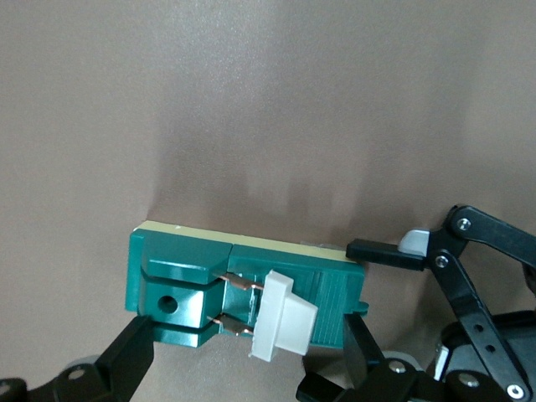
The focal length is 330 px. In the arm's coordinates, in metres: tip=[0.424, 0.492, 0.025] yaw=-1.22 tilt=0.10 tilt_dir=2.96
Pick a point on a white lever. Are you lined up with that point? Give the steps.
White lever: pixel (280, 327)
Spot straight below the gripper: (248, 320)
Gap right in the image: about 0.016 m
Gap up in the image: about 0.009 m (measured in the arm's xy plane; from this camera angle, the point appears below the landing spot)
Image right, in the arm's axes = (cos(yaw), sin(yaw)) = (cos(-1.22), sin(-1.22)) = (0.344, -0.939)
Image up, in the arm's axes = (-sin(yaw), cos(yaw)) = (0.939, 0.344)
Move = gap right * image right + gap up * image up = 0.016 * (0.344, -0.939) + 0.009 * (0.939, 0.344) = (0.014, -0.012) m
Goal = tip + move = (0.424, 0.492) + (0.014, -0.012) = (0.438, 0.480) m
Length of the move = sqrt(0.014^2 + (-0.012)^2) = 0.018 m
Lined up (within 0.02 m)? 0.018 < 0.02, so yes
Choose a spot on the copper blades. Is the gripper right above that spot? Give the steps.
Copper blades: pixel (238, 282)
Spot straight below the gripper: (248, 320)
Gap right in the image: about -0.003 m
Gap up in the image: about 0.027 m
Image right, in the arm's axes = (cos(yaw), sin(yaw)) = (cos(-1.22), sin(-1.22)) = (0.344, -0.939)
Image up, in the arm's axes = (-sin(yaw), cos(yaw)) = (0.939, 0.344)
Move = gap right * image right + gap up * image up = -0.003 * (0.344, -0.939) + 0.027 * (0.939, 0.344) = (0.024, 0.012) m
Goal = tip + move = (0.424, 0.492) + (0.024, 0.012) = (0.448, 0.504) m
Length of the move = sqrt(0.024^2 + 0.012^2) = 0.027 m
Lined up (within 0.02 m)? 0.027 >= 0.02, so no
